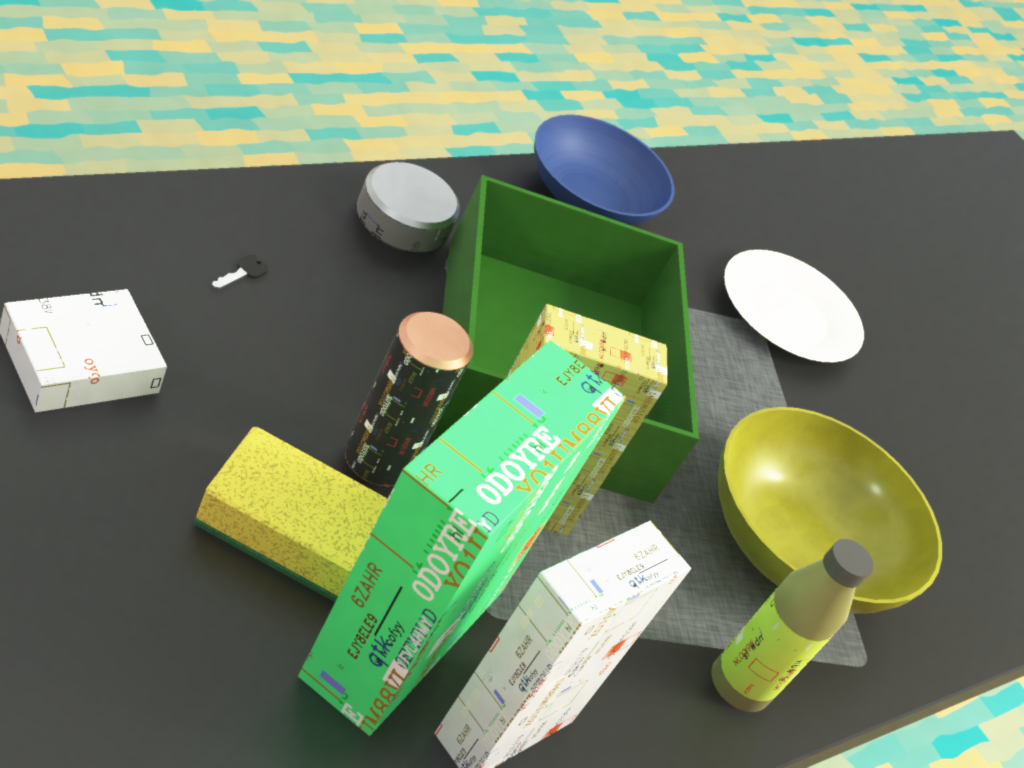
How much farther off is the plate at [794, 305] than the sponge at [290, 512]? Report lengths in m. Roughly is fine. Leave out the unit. 0.45
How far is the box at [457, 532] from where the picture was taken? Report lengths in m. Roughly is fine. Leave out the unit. 0.76
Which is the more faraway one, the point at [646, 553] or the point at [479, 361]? point at [479, 361]
